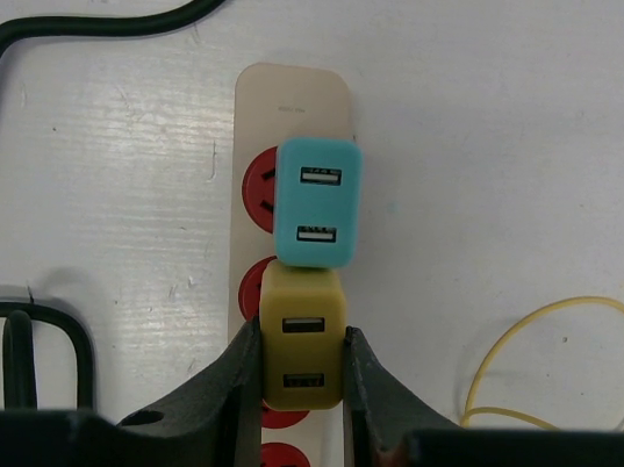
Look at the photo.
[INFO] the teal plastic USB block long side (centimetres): 3.9
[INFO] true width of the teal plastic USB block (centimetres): 2.5
